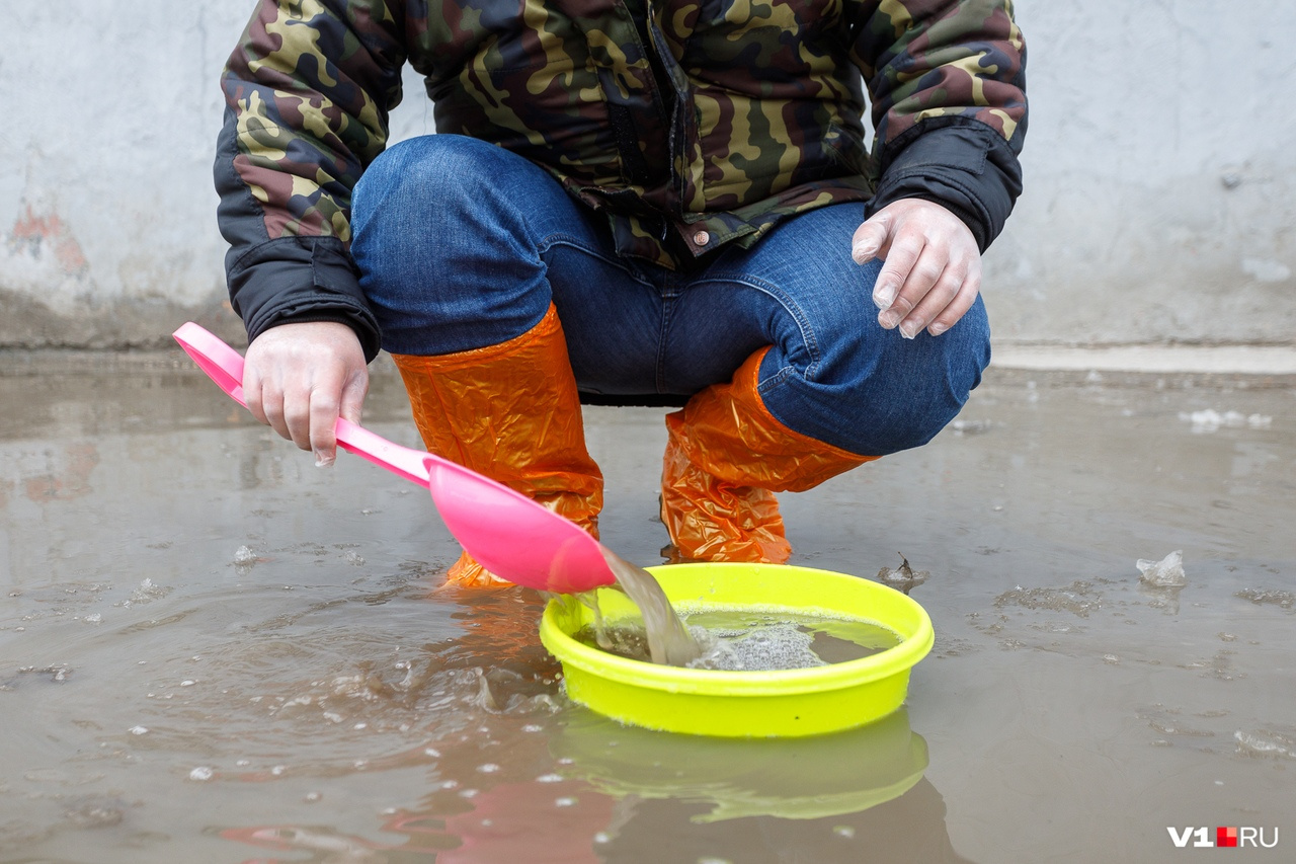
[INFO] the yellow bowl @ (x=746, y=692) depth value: 95.7 cm.
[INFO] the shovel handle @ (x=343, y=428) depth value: 106.5 cm.
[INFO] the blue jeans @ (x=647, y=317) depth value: 135.0 cm.
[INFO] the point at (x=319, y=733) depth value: 98.4 cm.
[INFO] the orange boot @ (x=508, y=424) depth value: 131.0 cm.
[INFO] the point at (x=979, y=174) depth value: 115.3 cm.
